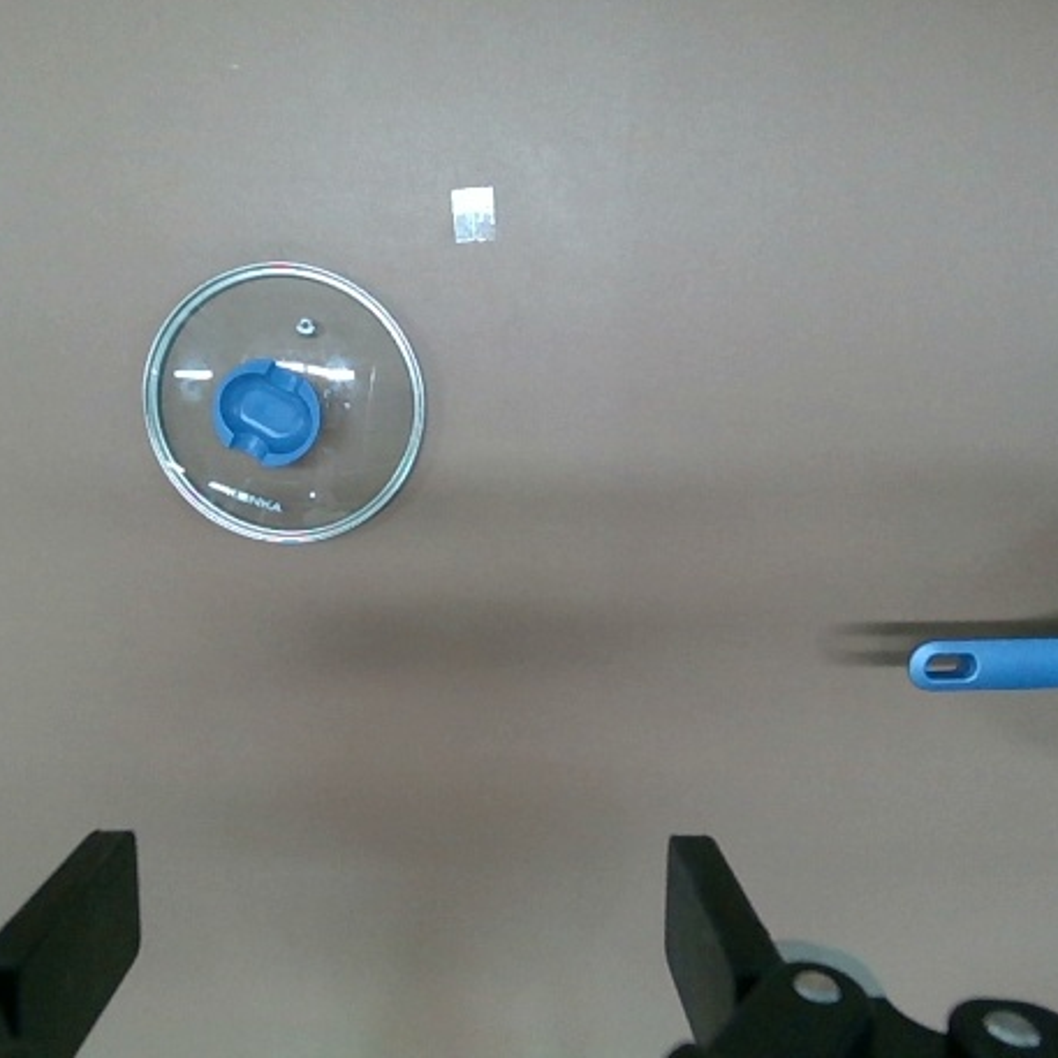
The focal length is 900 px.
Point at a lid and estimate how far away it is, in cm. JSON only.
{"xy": [283, 403], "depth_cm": 50.0}
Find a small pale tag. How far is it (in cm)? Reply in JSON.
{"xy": [471, 214], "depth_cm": 52.7}
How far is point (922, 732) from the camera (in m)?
0.599
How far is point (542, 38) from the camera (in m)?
0.506
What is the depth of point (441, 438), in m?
0.557
